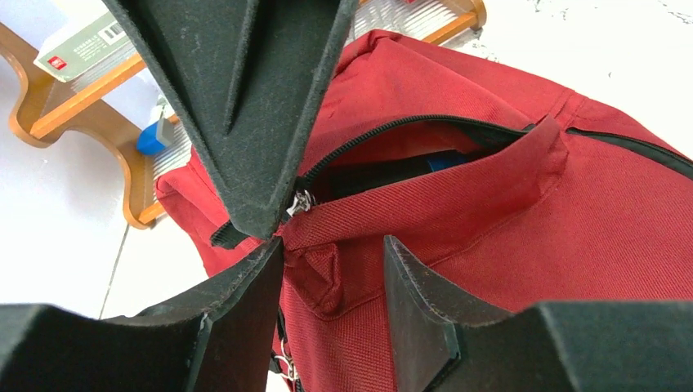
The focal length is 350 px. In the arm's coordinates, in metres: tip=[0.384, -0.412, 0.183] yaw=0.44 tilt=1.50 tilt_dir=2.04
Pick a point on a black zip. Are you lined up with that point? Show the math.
Black zip: at (655, 153)
Where the gripper would land, going straight down: (332, 244)
Gap right in the picture ≈ 0.177 m
Gap up in the picture ≈ 0.088 m
Picture right, in the arm's axes = (cos(yaw), sin(yaw)) = (cos(0.44), sin(0.44)) = (0.905, 0.426)
Picture up, in the arm's axes = (-sin(yaw), cos(yaw)) = (-0.426, 0.905)
Move = gap right · picture right + gap up · picture up = 0.177 · (0.905, 0.426) + 0.088 · (-0.426, 0.905) = (0.123, 0.155) m
Goal = tip + move = (0.384, -0.412) + (0.123, 0.155) = (0.507, -0.257) m
Length of the move = √(0.123² + 0.155²) = 0.198 m
Lined up (within 0.02 m)? 0.198 ≥ 0.02, so no
